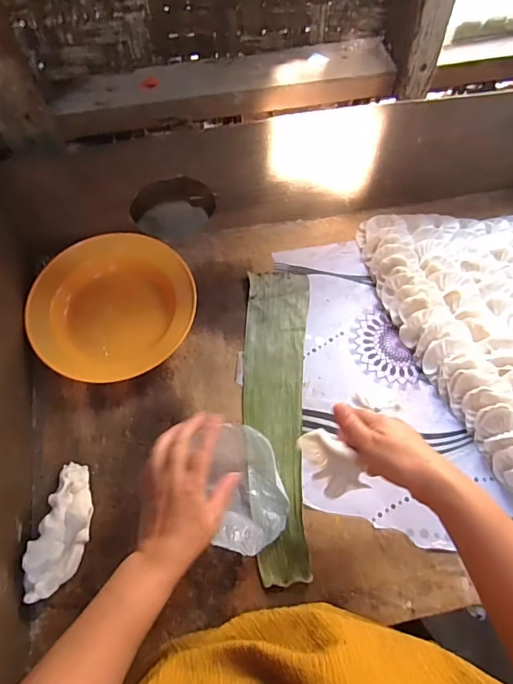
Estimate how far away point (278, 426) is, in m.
0.587
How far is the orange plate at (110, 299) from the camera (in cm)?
62.7
